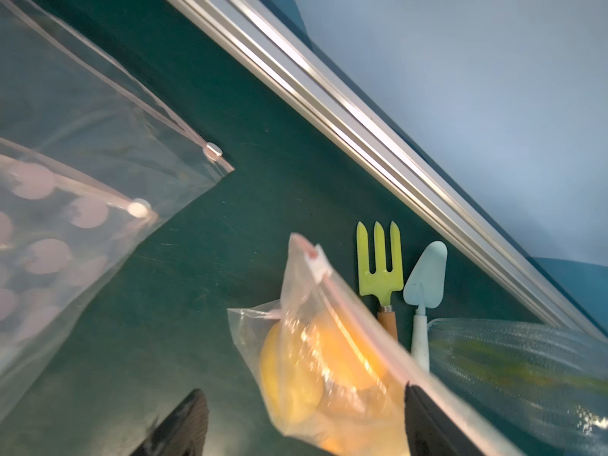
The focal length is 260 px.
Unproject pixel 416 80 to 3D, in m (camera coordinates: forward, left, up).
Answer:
(0.220, -0.094, 0.115)

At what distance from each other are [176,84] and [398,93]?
0.678 ft

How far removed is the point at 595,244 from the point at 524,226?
2.44 inches

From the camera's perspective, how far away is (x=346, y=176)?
0.31m

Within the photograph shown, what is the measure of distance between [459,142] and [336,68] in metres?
0.14

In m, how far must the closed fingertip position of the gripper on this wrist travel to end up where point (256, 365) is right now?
0.19

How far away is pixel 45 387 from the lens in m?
0.20

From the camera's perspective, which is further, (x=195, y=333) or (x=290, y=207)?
(x=290, y=207)

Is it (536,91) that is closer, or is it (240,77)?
(536,91)

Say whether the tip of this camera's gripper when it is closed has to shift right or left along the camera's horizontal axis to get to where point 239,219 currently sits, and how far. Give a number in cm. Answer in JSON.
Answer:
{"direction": "left", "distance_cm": 6.7}

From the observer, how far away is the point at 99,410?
21.0 centimetres

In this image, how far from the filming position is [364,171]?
1.049 ft

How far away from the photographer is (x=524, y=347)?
0.26 m

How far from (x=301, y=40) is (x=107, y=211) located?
215mm

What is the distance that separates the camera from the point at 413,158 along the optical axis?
10.42 inches

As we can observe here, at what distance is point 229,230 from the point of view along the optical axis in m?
0.26

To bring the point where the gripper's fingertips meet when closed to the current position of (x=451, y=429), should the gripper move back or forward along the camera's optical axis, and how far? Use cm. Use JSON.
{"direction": "back", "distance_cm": 2.6}

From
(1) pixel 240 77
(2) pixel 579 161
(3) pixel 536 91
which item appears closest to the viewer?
(3) pixel 536 91

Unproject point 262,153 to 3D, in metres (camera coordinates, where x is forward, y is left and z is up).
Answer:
(0.275, 0.045, 0.073)

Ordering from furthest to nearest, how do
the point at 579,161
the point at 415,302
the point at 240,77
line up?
the point at 415,302 → the point at 240,77 → the point at 579,161

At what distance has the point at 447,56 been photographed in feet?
0.63

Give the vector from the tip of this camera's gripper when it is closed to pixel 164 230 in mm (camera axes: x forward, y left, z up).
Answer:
(146, 130, 53)

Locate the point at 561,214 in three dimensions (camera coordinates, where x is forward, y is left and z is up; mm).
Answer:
(257, -261, 13)

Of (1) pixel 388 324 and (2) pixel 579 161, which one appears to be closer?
(2) pixel 579 161

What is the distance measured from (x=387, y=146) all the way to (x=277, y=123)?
11.9 cm

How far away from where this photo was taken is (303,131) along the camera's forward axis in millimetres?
293

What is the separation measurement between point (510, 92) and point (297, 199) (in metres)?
0.20
